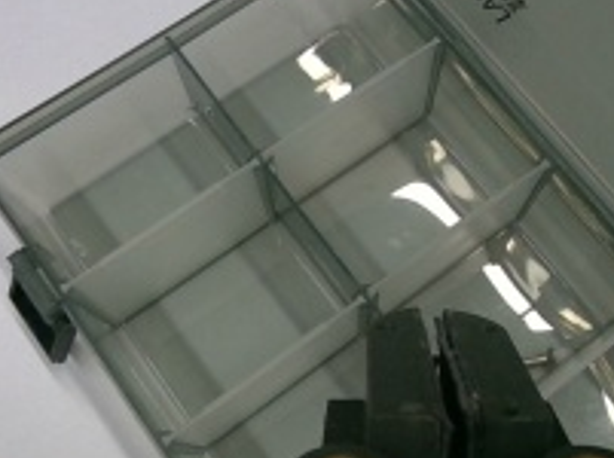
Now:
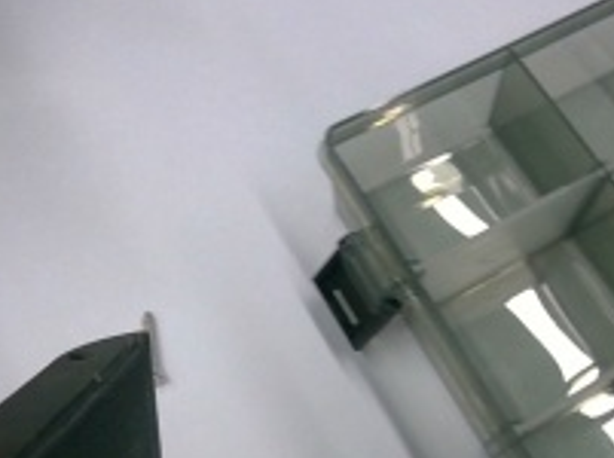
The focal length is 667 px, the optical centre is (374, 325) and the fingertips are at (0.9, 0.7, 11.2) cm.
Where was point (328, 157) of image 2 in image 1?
out of view
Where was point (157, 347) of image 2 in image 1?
out of view
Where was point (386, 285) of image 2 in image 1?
[49, 305]
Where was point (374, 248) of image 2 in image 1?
[32, 270]
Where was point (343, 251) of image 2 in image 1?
[14, 271]
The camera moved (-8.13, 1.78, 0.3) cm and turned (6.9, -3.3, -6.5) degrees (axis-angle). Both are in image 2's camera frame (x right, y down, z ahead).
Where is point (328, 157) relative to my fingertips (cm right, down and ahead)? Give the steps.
Match in image 1: out of view, so can't triangulate
Depth ≈ 18.8 cm
Right of the camera = (x - centre x) × depth / focal length = (328 - 374) × 18.8 / 667 = -1.3 cm
Down from the camera = (y - centre y) × depth / focal length = (157 - 325) × 18.8 / 667 = -4.7 cm
Offset = (right, down, depth) - fingertips = (-1.3, -4.7, 18.8) - (0.9, 0.7, 11.2) = (-2.2, -5.4, 7.6) cm
If I closed now, would that point be between the fingertips? no
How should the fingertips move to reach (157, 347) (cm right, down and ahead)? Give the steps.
Match in image 1: out of view, so can't triangulate
Depth ≈ 21.1 cm
Right of the camera = (x - centre x) × depth / focal length = (157 - 374) × 21.1 / 667 = -6.9 cm
Down from the camera = (y - centre y) × depth / focal length = (347 - 325) × 21.1 / 667 = 0.7 cm
Offset = (right, down, depth) - fingertips = (-6.9, 0.7, 21.1) - (0.9, 0.7, 11.2) = (-7.8, 0.0, 9.9) cm
If I closed now, would that point be between the fingertips? no
